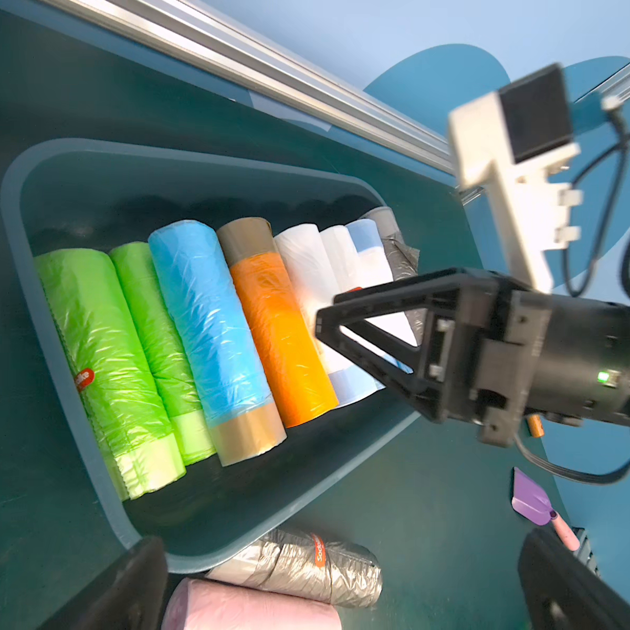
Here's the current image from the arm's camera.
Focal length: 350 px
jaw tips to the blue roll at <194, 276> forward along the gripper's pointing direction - 14.8 cm
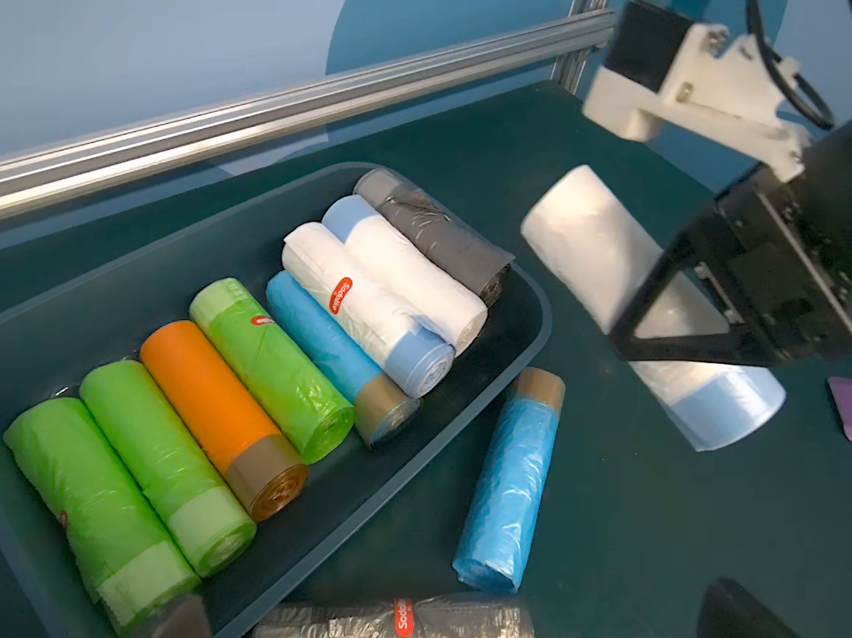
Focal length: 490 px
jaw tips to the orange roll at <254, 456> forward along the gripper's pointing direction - 17.0 cm
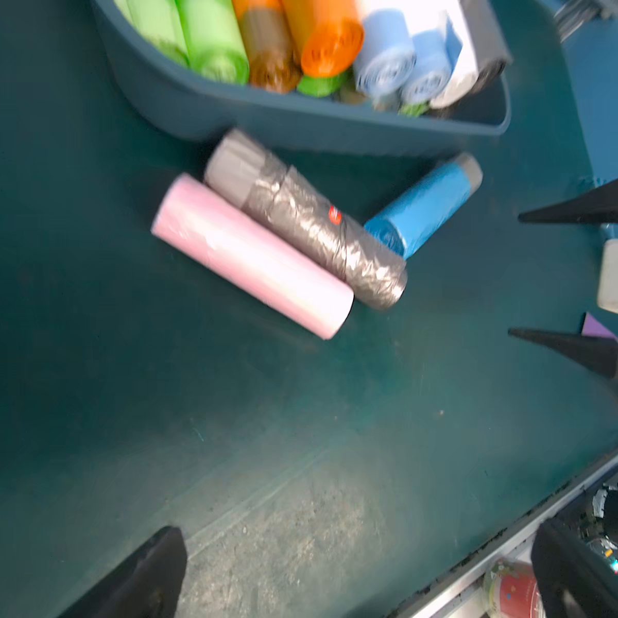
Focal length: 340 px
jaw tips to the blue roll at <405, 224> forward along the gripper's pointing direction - 22.6 cm
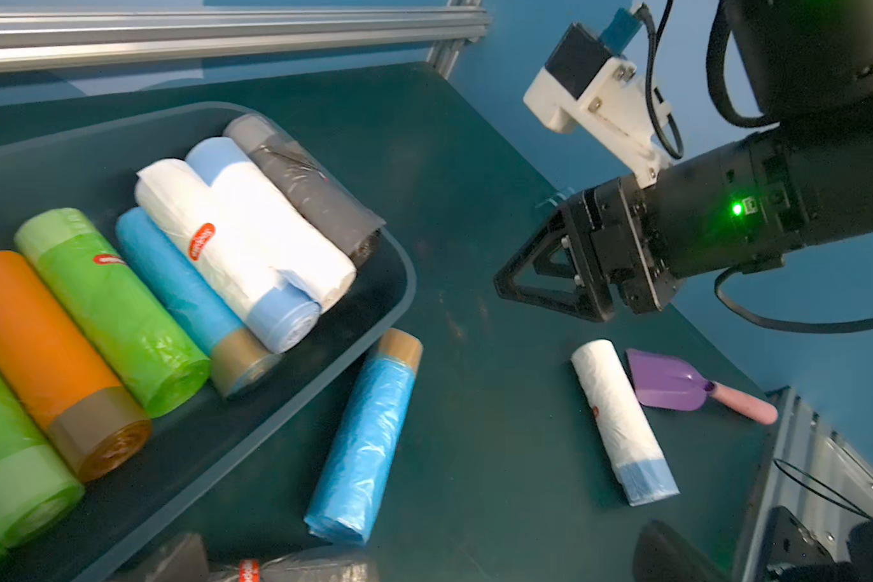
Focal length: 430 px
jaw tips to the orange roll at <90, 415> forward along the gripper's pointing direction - 11.9 cm
